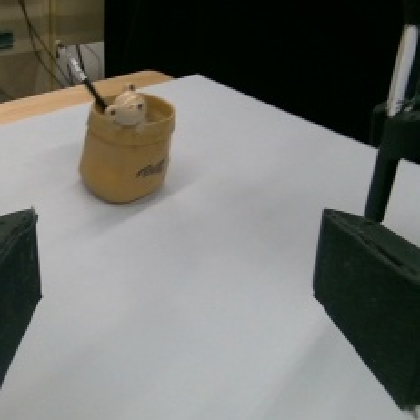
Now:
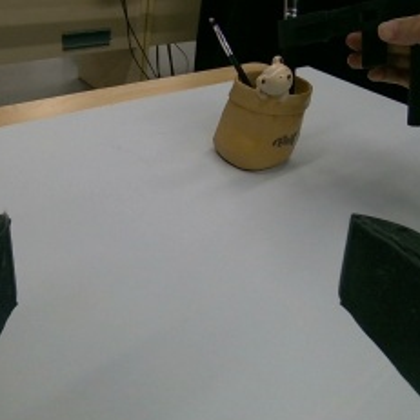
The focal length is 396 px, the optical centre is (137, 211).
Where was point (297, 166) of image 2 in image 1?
[170, 192]
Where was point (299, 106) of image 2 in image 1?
[160, 133]
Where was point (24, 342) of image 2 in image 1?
out of view
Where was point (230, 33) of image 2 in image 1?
[135, 34]
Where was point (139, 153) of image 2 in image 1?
out of view
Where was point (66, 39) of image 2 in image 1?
out of view
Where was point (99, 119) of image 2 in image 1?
out of view
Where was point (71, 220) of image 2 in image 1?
out of view
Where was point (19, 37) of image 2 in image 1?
out of view
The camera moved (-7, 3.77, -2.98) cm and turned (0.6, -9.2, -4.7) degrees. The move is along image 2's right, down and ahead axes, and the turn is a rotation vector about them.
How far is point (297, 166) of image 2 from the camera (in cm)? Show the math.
Match in image 1: (170, 192)
Lens distortion: small
Corrected for the turn = (170, 192) rotated by (-0.6, 9.2, 4.7) degrees = (237, 201)
Shift in x = 237 − 297 = -60 px
Pixels from centre = 237 − 137 = 100 px
Depth = (focal length × move right − pixels from centre × move ahead) / shift = (396 × (-7) − 100 × (-2.98)) / (-60) = (-2772 − (-298)) / (-60) = -2474 / (-60) = 41.2 cm
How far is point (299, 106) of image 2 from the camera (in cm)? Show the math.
Match in image 1: (160, 133)
Lens distortion: small
Corrected for the turn = (160, 133) rotated by (-0.6, 9.2, 4.7) degrees = (231, 140)
Shift in x = 231 − 299 = -68 px
Pixels from centre = 231 − 137 = 94 px
Depth = (focal length × move right − pixels from centre × move ahead) / shift = (396 × (-7) − 94 × (-2.98)) / (-68) = (-2772 − (-280.12)) / (-68) = -2491.88 / (-68) = 36.6 cm
